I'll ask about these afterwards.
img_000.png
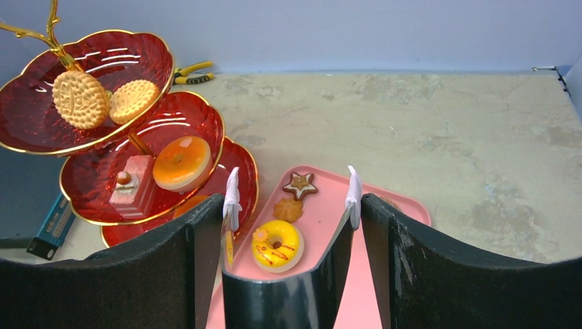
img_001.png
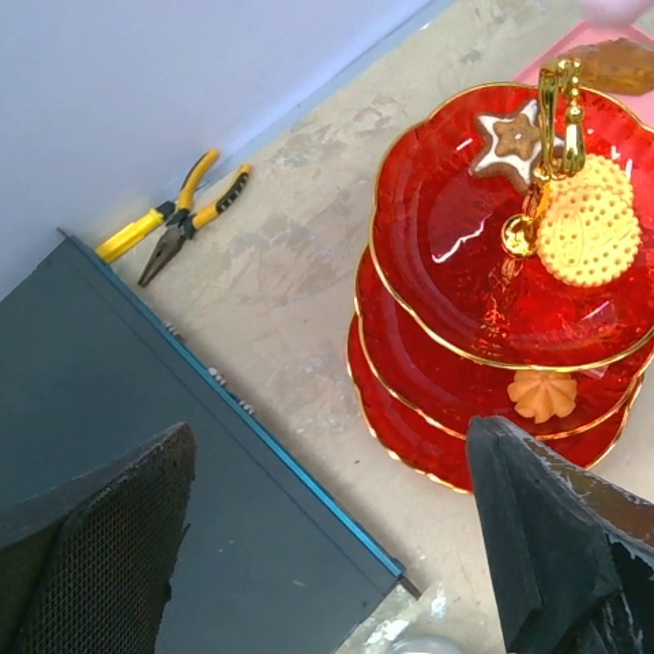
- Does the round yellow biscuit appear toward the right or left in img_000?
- left
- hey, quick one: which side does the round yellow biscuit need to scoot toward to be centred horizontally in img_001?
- left
